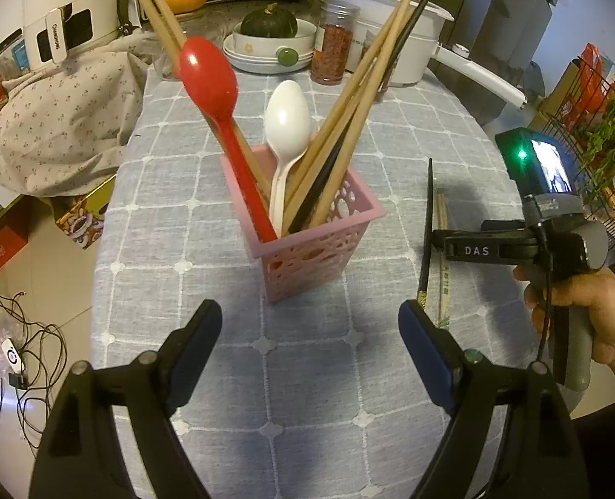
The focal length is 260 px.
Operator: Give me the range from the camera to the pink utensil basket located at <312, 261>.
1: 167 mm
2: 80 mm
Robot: 1
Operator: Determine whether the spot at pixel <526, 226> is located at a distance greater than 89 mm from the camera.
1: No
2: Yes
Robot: 2
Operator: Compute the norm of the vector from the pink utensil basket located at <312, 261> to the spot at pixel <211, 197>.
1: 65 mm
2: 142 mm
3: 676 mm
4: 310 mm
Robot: 2
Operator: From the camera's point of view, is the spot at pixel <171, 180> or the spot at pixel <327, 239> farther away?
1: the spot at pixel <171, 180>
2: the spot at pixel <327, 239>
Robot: 1
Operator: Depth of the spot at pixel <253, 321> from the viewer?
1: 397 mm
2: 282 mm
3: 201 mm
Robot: 3
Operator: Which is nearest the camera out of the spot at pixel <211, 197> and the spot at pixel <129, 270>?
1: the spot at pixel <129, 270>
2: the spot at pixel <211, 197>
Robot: 1
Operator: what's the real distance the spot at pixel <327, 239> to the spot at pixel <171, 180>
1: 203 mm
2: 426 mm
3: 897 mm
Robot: 1
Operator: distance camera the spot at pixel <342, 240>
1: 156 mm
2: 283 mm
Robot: 1
